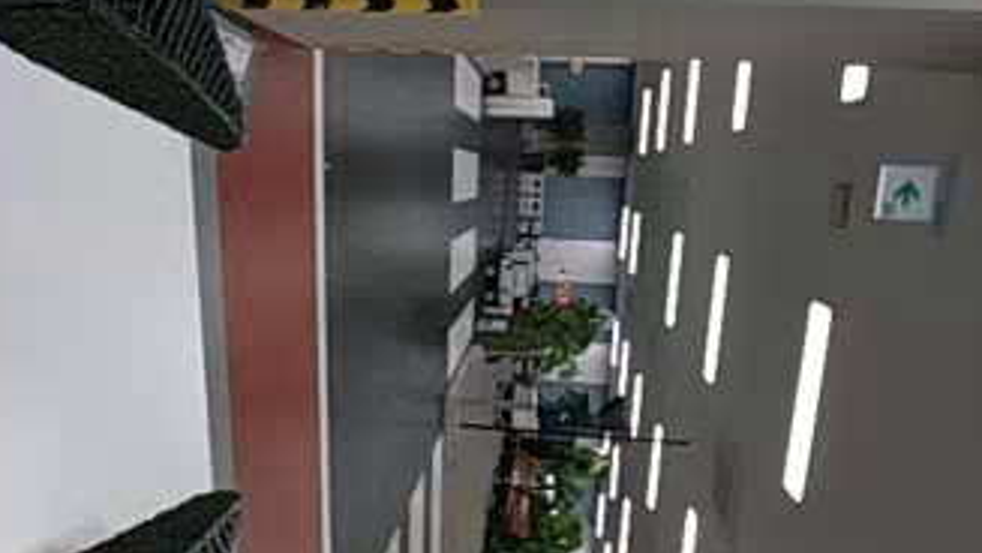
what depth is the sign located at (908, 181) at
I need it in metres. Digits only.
2.696

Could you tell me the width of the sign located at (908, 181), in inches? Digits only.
9.0

